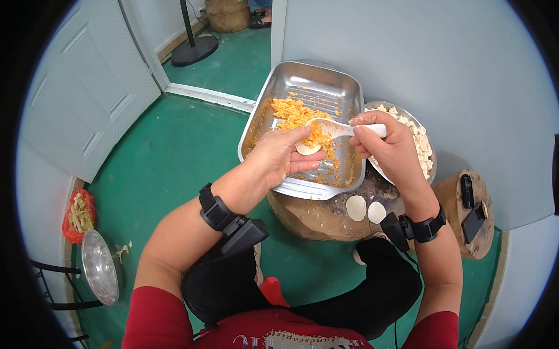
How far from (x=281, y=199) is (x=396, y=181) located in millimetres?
225

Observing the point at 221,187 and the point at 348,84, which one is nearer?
the point at 221,187

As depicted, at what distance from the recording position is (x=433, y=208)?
0.561 feet

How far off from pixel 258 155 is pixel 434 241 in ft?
0.911

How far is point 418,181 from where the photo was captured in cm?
17.4

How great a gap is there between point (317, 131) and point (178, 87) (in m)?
1.090

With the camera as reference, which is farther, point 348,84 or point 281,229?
point 281,229

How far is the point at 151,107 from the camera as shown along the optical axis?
3.084ft

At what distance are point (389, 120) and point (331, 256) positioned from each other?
25.28 inches

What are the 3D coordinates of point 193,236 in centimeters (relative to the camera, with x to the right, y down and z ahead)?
(-11.2, 7.9, 20.4)

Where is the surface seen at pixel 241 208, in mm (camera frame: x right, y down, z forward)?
(-50, 44, 231)

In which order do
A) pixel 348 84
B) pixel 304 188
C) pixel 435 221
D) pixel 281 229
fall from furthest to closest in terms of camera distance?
pixel 281 229
pixel 348 84
pixel 304 188
pixel 435 221

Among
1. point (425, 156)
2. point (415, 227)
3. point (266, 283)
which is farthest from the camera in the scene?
point (266, 283)

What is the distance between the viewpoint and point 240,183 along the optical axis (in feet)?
0.723

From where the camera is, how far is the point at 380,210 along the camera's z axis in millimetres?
355

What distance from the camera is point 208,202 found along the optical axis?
0.215 m

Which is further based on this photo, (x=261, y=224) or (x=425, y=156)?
(x=425, y=156)

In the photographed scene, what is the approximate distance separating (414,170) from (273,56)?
527mm

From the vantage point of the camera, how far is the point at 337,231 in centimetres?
33.9

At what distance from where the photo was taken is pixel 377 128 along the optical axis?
20.4 cm

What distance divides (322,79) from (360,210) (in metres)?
0.372

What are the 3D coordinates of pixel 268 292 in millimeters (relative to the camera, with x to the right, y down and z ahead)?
(-46, 408, 530)

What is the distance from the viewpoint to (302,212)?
0.352 metres
